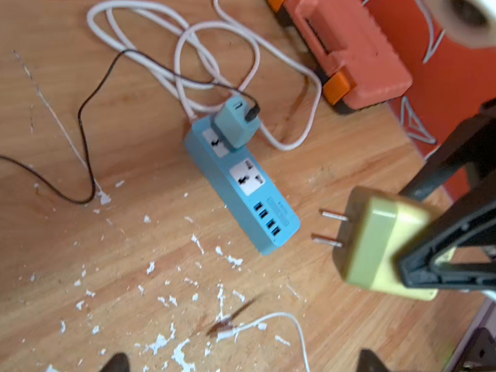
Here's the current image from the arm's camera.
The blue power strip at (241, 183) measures 55 millimeters across.
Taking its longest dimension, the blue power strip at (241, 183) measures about 157 millimeters.
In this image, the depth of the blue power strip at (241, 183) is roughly 364 millimeters.
